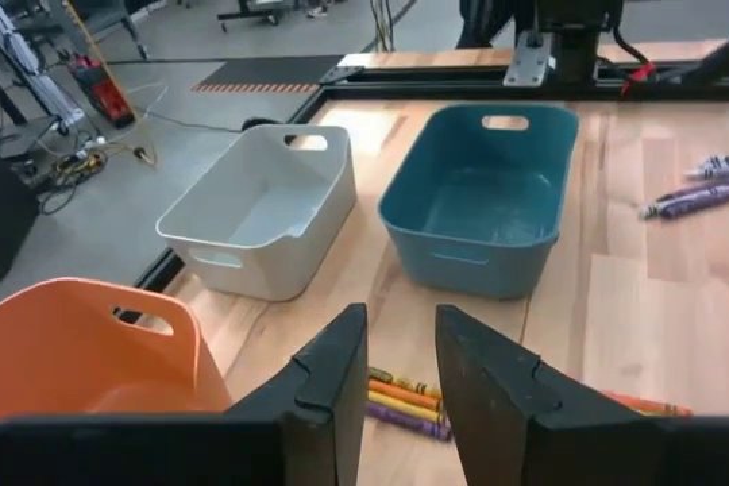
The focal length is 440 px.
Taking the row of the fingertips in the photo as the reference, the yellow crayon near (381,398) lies below it.
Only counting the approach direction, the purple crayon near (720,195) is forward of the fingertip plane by 12 inches.
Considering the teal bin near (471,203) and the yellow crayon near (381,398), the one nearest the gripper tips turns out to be the yellow crayon.
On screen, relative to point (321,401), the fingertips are higher.
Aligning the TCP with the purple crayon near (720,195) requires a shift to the right.
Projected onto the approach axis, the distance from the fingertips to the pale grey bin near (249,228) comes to 15 inches.
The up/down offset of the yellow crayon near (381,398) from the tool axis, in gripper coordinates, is 6 inches down.
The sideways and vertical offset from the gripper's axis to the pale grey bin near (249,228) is 6 inches left and 4 inches down.
